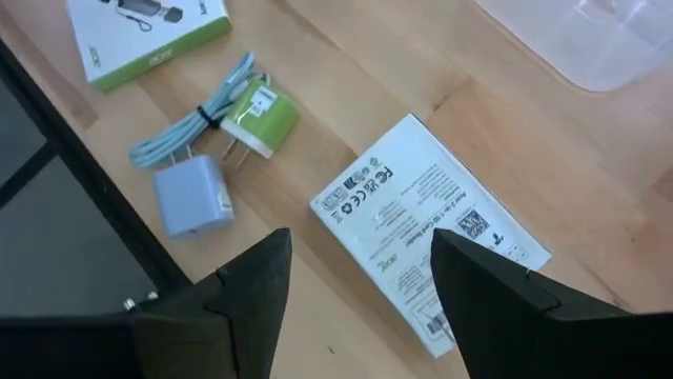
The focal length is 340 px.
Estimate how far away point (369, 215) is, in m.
0.205
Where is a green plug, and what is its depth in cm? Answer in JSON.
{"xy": [258, 111], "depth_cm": 20.8}
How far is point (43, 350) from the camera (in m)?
0.033
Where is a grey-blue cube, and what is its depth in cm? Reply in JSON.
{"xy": [194, 200], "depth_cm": 21.2}
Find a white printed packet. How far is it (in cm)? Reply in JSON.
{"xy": [400, 221], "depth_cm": 20.2}
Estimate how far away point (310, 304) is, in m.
0.218
